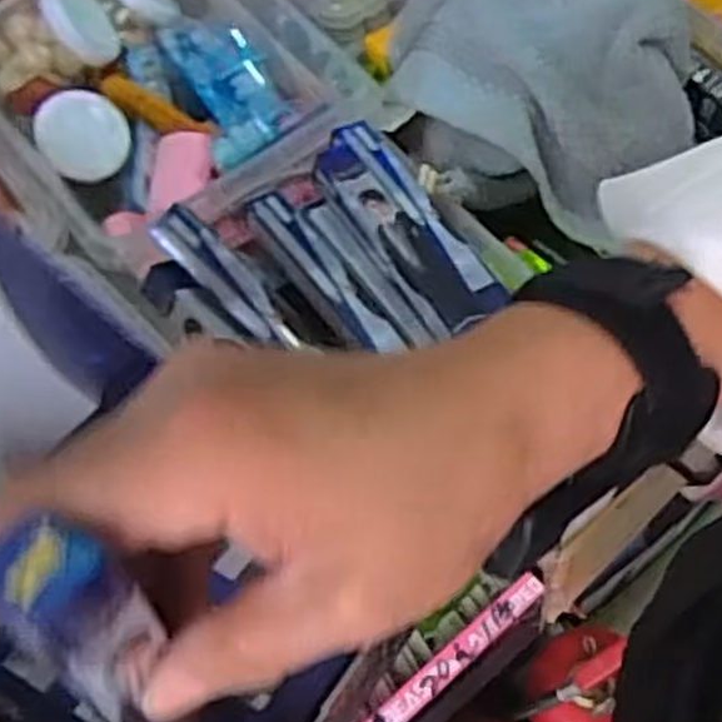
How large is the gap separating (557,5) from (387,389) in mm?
321

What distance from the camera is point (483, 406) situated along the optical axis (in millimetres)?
221

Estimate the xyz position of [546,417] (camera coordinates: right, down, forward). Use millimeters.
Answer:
(45, 13, 224)

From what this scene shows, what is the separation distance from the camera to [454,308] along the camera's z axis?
0.44 m

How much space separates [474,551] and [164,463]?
7.0 cm

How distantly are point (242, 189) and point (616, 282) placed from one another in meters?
0.28

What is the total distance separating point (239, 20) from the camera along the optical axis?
0.59 meters

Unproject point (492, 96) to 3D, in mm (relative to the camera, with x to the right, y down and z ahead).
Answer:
(69, -132, 496)

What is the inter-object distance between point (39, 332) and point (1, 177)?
204mm

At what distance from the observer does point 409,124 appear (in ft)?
1.69

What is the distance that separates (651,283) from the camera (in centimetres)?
23.8

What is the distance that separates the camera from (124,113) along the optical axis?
539 millimetres

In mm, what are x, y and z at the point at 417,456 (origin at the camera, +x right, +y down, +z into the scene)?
(13, 21, 210)

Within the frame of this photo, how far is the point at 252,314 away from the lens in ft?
1.50

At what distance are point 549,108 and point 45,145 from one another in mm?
252

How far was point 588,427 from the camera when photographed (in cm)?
23.0

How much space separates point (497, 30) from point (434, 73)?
0.04 m

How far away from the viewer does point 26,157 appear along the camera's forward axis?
519mm
